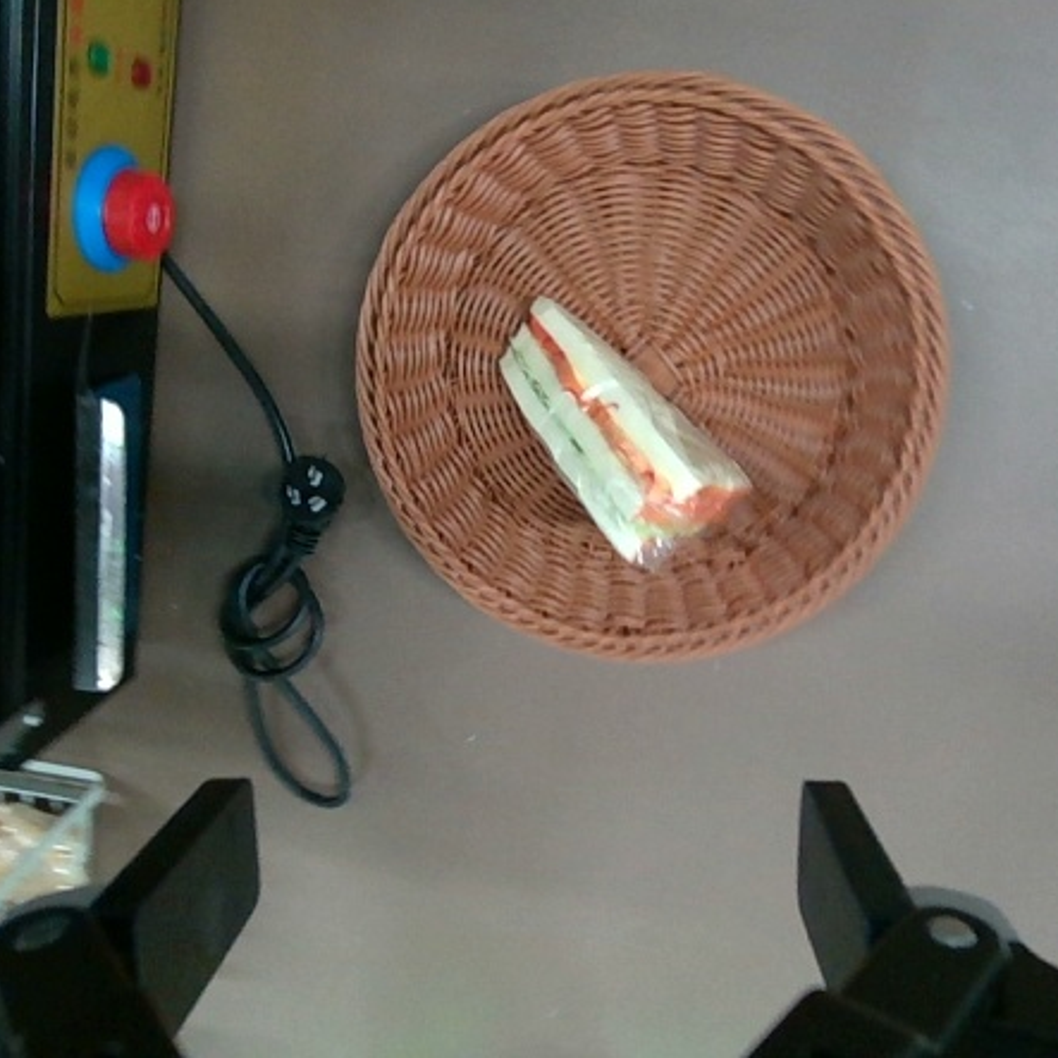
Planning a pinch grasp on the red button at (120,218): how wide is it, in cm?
3.3
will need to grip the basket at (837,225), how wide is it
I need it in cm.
29.0
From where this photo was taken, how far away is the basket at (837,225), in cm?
45.4
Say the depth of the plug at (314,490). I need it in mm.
513
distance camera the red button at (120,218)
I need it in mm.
426
